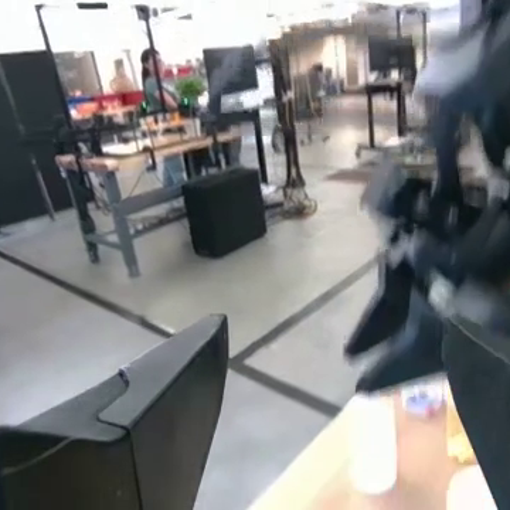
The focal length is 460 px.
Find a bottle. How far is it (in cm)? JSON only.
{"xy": [374, 439], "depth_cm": 33.2}
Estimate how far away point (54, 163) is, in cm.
399.5
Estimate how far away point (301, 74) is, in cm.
499.5
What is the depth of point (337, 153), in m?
5.332
